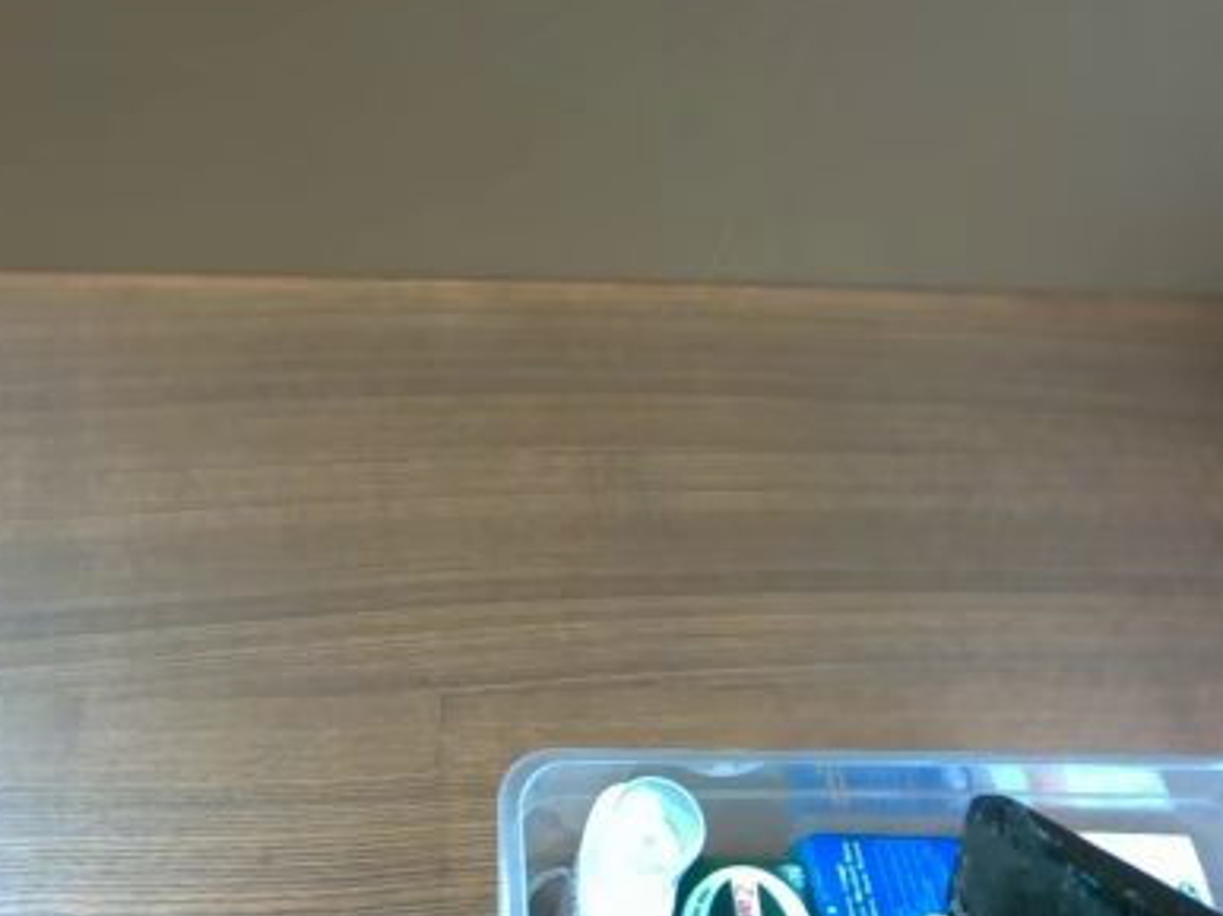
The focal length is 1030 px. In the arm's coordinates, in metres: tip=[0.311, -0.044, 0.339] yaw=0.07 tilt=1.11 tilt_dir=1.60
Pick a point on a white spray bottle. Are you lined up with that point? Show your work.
White spray bottle: at (644, 825)
Going straight down, the gripper lands: below the picture
Error right in the picture ≈ 0.077 m
Error up in the picture ≈ 0.081 m
Picture right, in the arm's axes = (cos(yaw), sin(yaw)) = (cos(0.07), sin(0.07)) = (0.998, 0.070)
Picture up, in the arm's axes = (-sin(yaw), cos(yaw)) = (-0.070, 0.998)
Move = error right × picture right + error up × picture up = 0.077 × (0.998, 0.070) + 0.081 × (-0.070, 0.998) = (0.071, 0.086) m
New position = tip + move = (0.311, -0.044) + (0.071, 0.086) = (0.382, 0.042) m
Length of the move = √(0.071² + 0.086²) = 0.112 m
Lined up (within 0.02 m)? 0.112 ≥ 0.02, so no
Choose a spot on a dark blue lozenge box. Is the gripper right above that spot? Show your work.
Dark blue lozenge box: at (879, 876)
Going straight down, the gripper lands: below the picture
Error right in the picture ≈ 0.197 m
Error up in the picture ≈ 0.094 m
Picture right, in the arm's axes = (cos(yaw), sin(yaw)) = (cos(0.07), sin(0.07)) = (0.998, 0.070)
Picture up, in the arm's axes = (-sin(yaw), cos(yaw)) = (-0.070, 0.998)
Move = error right × picture right + error up × picture up = 0.197 × (0.998, 0.070) + 0.094 × (-0.070, 0.998) = (0.190, 0.108) m
New position = tip + move = (0.311, -0.044) + (0.190, 0.108) = (0.501, 0.064) m
Length of the move = √(0.190² + 0.108²) = 0.219 m
Lined up (within 0.02 m)? 0.219 ≥ 0.02, so no
